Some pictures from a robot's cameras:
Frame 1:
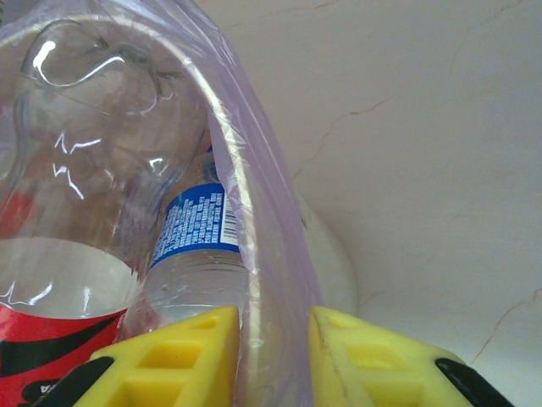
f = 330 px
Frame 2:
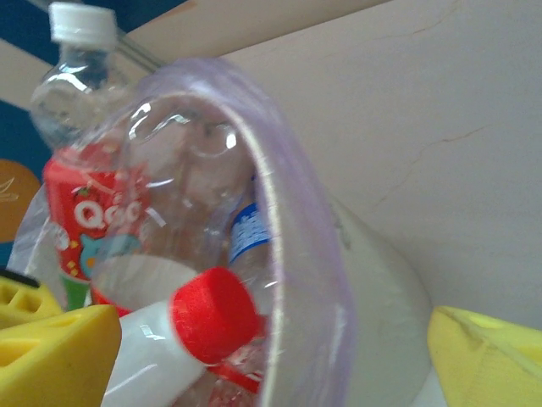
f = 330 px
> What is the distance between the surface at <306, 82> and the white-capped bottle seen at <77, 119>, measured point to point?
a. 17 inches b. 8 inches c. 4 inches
a
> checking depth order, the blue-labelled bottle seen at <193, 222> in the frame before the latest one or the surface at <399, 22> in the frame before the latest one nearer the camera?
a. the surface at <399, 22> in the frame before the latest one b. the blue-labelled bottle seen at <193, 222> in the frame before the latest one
b
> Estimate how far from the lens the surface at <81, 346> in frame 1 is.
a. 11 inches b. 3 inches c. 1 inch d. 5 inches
d
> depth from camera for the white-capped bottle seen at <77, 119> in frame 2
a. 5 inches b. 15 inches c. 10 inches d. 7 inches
d
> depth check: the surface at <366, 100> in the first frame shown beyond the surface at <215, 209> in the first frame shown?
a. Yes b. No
a
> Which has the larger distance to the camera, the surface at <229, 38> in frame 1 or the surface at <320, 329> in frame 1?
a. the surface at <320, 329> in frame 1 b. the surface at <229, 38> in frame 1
b
